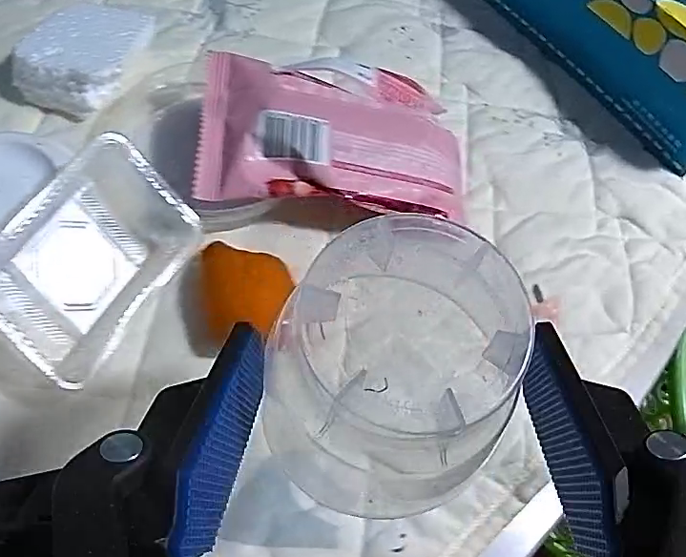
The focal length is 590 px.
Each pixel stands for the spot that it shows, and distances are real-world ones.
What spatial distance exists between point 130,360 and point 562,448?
16.7cm

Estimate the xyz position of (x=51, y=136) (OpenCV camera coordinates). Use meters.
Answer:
(-0.142, -0.063, 0.254)

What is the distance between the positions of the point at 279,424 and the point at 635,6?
0.307m

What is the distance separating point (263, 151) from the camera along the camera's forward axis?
0.235m

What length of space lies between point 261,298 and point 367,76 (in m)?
0.122

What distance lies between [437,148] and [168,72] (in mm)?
150

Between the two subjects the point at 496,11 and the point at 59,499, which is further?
the point at 496,11

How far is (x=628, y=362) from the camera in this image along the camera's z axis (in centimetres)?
25.7

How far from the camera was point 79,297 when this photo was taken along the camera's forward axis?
0.722 ft

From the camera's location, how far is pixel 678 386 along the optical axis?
31.0 cm

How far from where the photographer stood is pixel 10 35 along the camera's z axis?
0.924ft

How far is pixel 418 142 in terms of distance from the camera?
0.260m

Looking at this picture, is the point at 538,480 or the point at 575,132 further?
the point at 575,132

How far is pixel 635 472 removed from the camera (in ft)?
0.248

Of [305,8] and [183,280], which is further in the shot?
[305,8]

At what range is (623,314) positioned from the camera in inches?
10.50

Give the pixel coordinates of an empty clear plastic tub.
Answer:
(403, 364)

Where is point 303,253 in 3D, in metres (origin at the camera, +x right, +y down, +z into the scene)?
(-0.017, -0.011, 0.253)
